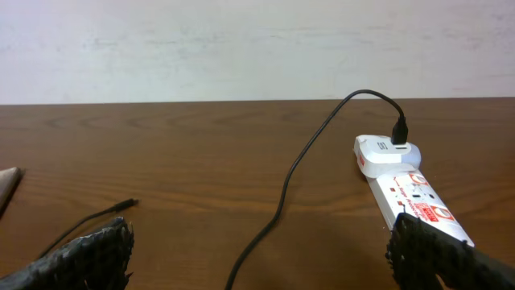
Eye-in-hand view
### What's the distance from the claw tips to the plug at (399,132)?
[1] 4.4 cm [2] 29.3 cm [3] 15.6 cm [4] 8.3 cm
2

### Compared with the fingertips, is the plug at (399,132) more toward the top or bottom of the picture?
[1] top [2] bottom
1

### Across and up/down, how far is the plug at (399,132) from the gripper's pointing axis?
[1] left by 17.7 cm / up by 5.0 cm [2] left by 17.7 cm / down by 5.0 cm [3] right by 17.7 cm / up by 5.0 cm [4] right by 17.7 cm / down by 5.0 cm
4

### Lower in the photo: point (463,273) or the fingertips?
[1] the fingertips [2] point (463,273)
2

